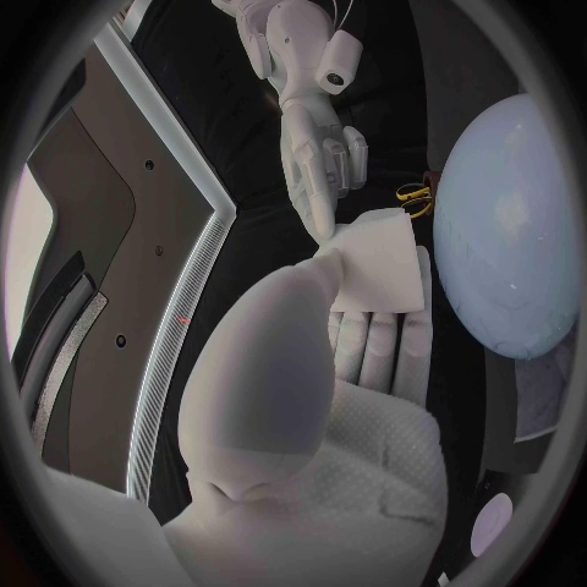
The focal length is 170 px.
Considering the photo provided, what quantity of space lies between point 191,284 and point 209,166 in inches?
32.63

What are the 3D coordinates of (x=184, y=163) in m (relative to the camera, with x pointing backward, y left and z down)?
(-0.998, 0.902, -0.854)

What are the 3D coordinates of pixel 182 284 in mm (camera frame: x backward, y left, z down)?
(-1105, 869, -66)

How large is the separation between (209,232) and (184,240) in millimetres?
226

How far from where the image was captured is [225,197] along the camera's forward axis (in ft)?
4.422

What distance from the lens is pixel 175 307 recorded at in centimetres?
105.4

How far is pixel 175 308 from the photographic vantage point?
105.3 cm

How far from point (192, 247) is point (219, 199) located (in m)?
0.427

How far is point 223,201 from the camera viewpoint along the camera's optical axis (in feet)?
4.388

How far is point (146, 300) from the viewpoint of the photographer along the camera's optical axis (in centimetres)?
90.1

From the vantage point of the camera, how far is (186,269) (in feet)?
3.715

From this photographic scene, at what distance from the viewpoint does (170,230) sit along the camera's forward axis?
3.337 feet

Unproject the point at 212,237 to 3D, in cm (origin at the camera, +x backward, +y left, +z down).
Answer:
(-127.7, 70.9, -39.0)

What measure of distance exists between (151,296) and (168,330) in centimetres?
24.0

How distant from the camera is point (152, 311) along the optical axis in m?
0.939

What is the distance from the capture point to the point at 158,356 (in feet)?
3.044
